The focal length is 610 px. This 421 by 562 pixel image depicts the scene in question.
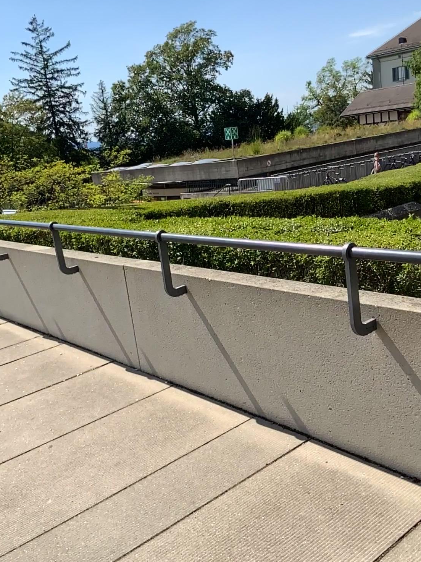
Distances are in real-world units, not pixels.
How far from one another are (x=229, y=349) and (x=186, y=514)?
42.8 inches

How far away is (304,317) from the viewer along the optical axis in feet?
9.78

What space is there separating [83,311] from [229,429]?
189cm

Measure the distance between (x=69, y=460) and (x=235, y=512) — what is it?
102 cm

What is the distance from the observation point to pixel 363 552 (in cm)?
224

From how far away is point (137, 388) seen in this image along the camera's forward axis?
13.1 ft

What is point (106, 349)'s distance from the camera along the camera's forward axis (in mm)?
4564

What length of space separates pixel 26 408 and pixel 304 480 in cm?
191

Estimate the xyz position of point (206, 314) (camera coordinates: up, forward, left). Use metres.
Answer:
(-0.20, 3.54, 0.02)

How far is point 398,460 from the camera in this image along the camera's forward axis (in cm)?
274

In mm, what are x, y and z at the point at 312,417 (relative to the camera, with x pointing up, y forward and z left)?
(-692, 3084, -516)

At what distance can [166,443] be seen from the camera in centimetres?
321

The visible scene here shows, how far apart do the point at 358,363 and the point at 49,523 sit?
1.53 meters

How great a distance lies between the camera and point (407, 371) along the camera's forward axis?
8.46 ft

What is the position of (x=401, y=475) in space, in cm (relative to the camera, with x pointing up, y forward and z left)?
(-86, 271, -85)

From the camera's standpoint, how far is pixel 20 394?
13.2ft

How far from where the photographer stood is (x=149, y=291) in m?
3.97
